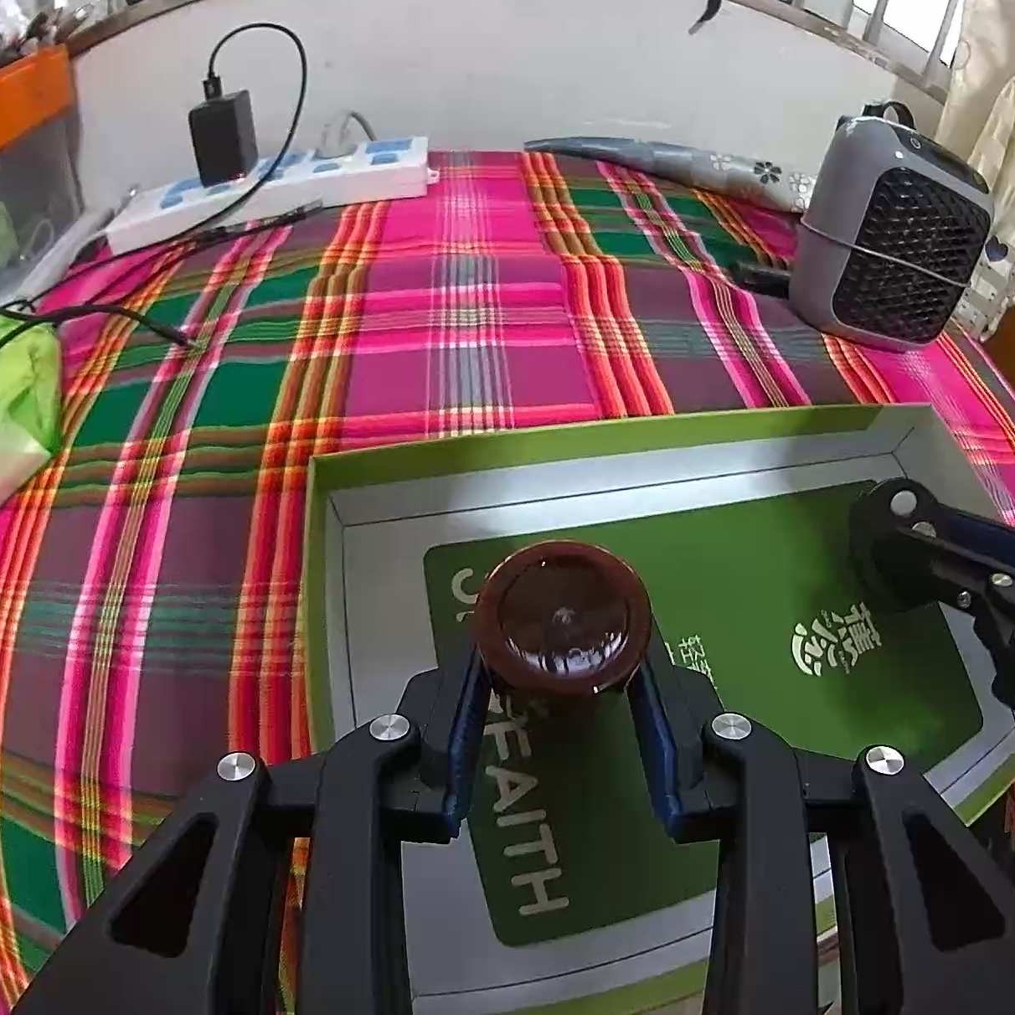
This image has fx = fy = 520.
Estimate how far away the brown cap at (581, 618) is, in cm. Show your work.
Actual size ≈ 3.2 cm
Endpoints: (473, 618), (651, 618)
Size in pixels = 651 − 473 = 178 px
Distance from the camera = focal length × actual size ÷ size in pixels = 520 × 3.2 ÷ 178 = 9.3 cm
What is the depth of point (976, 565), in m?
0.12
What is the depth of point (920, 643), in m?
0.15
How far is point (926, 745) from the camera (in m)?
0.13
